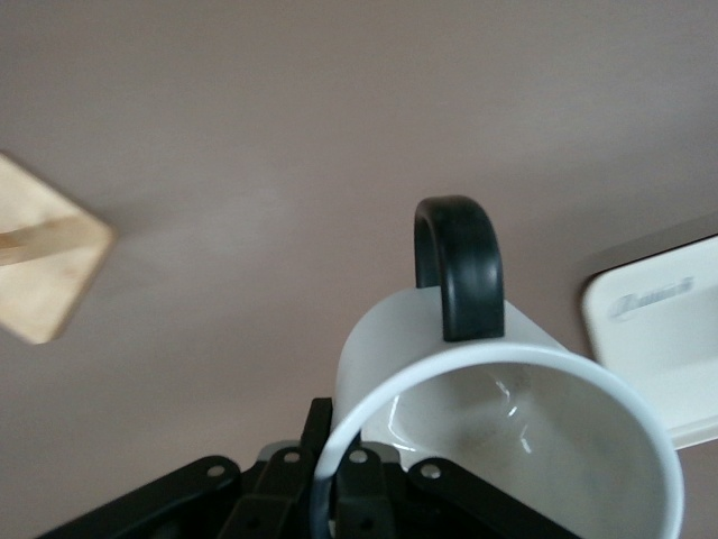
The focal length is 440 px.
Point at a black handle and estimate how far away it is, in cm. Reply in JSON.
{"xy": [460, 271], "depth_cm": 11.1}
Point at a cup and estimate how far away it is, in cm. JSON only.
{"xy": [387, 359], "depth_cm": 12.3}
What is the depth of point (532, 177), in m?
0.452
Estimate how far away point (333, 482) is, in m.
0.118
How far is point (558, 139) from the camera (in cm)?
44.5
